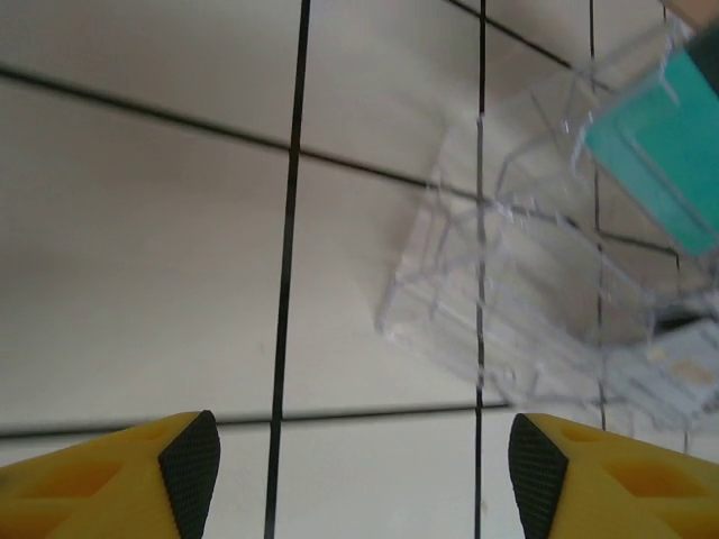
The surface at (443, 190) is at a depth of 20.8 cm.
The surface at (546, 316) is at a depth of 23.8 cm.
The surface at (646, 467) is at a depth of 6.9 cm.
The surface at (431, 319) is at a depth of 19.8 cm.
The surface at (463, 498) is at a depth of 19.8 cm.
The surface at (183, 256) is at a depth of 14.7 cm.
